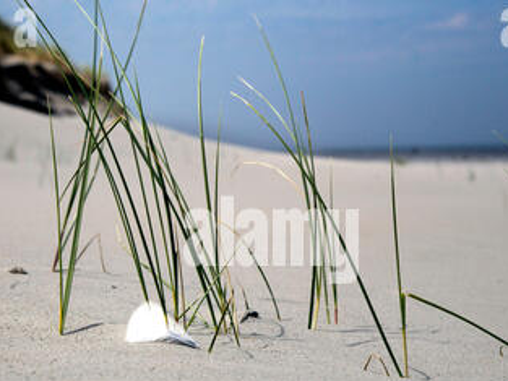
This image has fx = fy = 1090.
Question: How long is the white shell? No need to be exact.
Answer: 7 cm

Question: Compute the depth of the green grass blade @ (484, 331) in camera coordinates. No need to be exact.
Answer: 96 cm

Question: Find the distance between the white shell and the camera. No need to be exact.
Answer: 100 cm

